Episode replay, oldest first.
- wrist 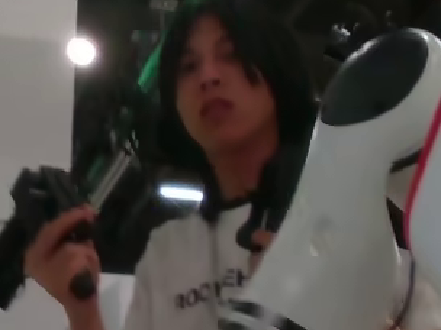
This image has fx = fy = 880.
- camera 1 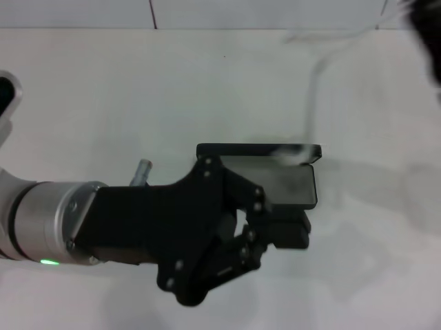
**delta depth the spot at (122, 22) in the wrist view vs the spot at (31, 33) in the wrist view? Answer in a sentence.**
The extra depth of the spot at (122, 22) in the wrist view over the spot at (31, 33) in the wrist view is 336 cm.

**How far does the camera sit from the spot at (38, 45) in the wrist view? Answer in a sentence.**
The spot at (38, 45) in the wrist view appears at a camera distance of 208 cm.

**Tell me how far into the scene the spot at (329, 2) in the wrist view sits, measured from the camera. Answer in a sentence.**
The spot at (329, 2) in the wrist view has a depth from the camera of 493 cm.

